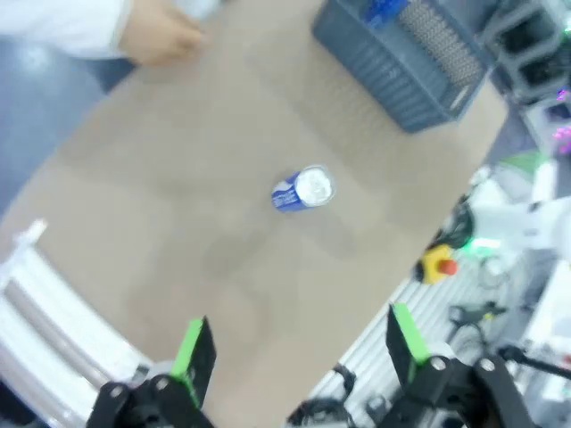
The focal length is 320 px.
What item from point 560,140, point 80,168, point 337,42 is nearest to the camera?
point 80,168

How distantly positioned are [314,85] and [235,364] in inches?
19.34

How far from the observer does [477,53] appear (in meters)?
0.512

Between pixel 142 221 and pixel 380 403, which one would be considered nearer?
pixel 142 221

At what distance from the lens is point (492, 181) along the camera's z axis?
821 mm

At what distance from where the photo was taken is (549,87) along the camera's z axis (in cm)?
156.7

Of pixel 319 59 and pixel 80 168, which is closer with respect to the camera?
pixel 80 168

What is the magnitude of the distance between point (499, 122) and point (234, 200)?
679 mm

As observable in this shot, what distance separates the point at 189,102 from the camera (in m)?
0.478

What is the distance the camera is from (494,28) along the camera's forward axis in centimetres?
152.5

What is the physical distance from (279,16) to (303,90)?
0.520 feet

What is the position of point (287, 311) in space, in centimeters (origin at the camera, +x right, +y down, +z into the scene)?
(0.2, 15.1, 51.7)

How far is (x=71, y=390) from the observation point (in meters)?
0.399

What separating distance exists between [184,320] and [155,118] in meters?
0.319

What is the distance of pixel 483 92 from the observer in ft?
2.168

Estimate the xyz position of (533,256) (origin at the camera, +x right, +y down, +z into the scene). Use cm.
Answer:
(88.0, 13.1, 91.2)

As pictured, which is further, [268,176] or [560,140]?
[560,140]

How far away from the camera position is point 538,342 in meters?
0.735

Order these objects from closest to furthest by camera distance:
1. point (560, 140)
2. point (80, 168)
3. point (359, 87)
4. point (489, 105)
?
1. point (80, 168)
2. point (359, 87)
3. point (489, 105)
4. point (560, 140)

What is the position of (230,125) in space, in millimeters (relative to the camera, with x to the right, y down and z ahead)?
(-88, -149, 496)

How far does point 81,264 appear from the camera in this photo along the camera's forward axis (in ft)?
1.405

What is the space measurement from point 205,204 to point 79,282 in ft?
0.779

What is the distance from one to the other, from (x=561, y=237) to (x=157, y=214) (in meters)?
0.769
